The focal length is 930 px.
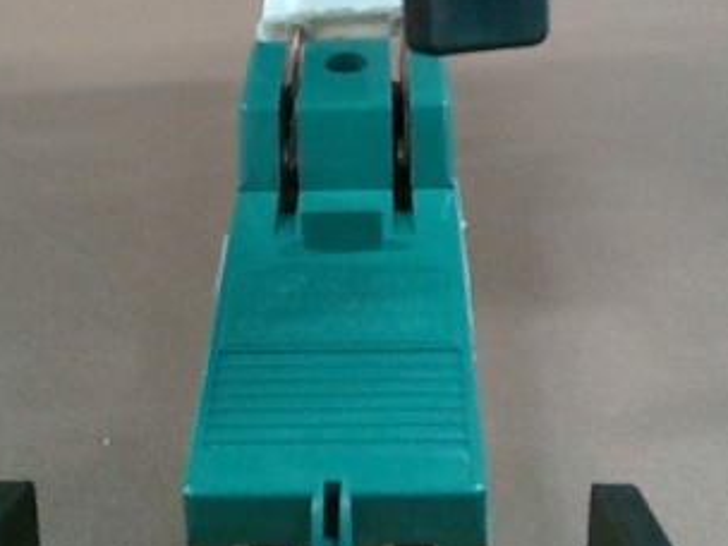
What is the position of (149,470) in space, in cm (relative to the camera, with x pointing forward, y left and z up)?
(17.2, 3.9, -3.5)

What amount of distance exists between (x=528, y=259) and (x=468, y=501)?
0.090 metres

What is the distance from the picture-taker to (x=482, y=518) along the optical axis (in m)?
0.134

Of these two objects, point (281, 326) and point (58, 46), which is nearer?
point (281, 326)

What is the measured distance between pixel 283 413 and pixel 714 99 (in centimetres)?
17.9

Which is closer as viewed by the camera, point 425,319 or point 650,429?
point 425,319

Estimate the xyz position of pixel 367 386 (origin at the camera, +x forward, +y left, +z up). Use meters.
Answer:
(0.144, -0.001, -0.017)

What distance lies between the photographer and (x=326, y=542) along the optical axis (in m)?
0.134

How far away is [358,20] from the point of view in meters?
0.196

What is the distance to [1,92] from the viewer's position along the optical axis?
0.274 m

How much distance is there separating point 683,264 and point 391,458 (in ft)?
0.343

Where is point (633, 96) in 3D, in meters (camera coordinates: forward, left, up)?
(0.263, -0.078, 0.051)

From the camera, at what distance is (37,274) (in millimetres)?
212

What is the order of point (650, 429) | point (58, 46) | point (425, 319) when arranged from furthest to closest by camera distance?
point (58, 46), point (650, 429), point (425, 319)

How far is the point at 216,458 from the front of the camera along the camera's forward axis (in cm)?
13.6

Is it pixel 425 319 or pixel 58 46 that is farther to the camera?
pixel 58 46

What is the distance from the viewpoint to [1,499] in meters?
0.146

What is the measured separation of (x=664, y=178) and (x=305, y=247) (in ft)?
0.364

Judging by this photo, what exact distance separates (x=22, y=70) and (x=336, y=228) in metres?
0.165

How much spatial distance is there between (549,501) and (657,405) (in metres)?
0.032

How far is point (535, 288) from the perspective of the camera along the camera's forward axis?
0.204 metres

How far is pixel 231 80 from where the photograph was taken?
27.6 cm

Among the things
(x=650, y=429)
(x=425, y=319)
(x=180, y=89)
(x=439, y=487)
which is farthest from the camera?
(x=180, y=89)
